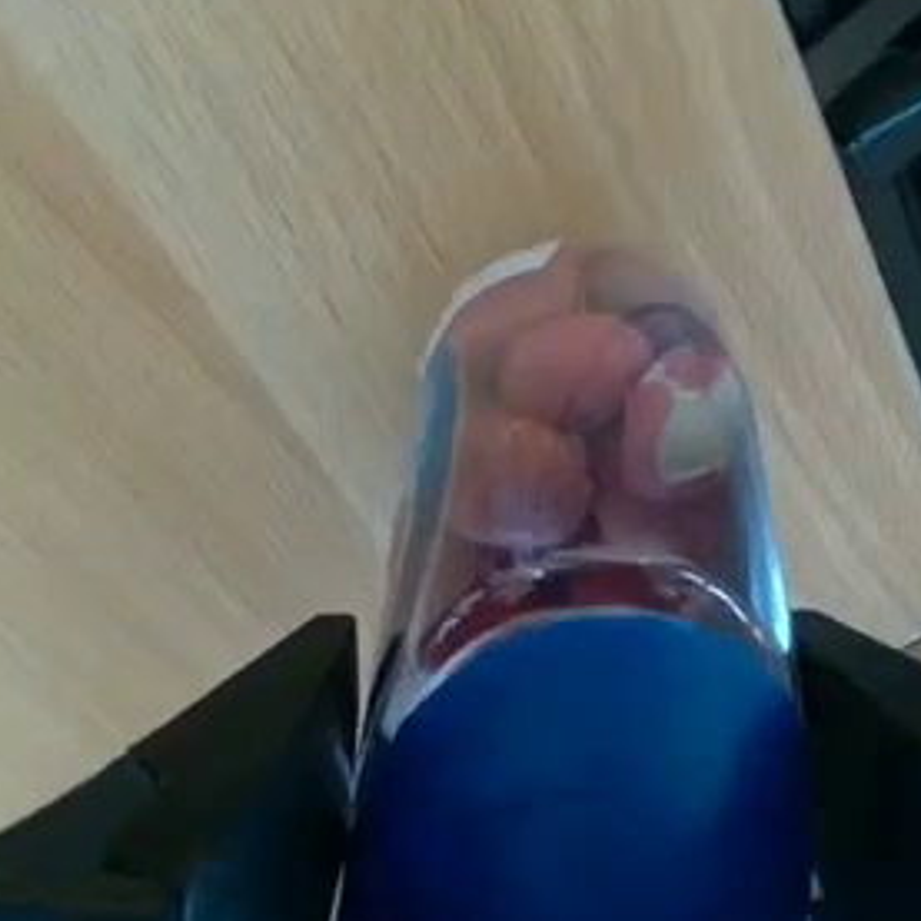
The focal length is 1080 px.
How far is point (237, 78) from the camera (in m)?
0.133
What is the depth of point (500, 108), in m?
0.138
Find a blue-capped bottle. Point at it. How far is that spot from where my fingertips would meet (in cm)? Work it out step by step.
Where the fingertips would meet: pixel (552, 685), depth ~ 10.9 cm
Blue-capped bottle: pixel (580, 852), depth ~ 7.9 cm
Forward = object depth - fingertip depth = 7.9 - 10.9 = -3.0 cm
Right of the fingertips ~ -0.1 cm
Down from the fingertips ~ 0.7 cm
Distance = sqrt(forward**2 + right**2 + down**2) = sqrt((-3.0)**2 + (-0.1)**2 + 0.7**2) = 3.1 cm
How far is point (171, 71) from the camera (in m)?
0.131
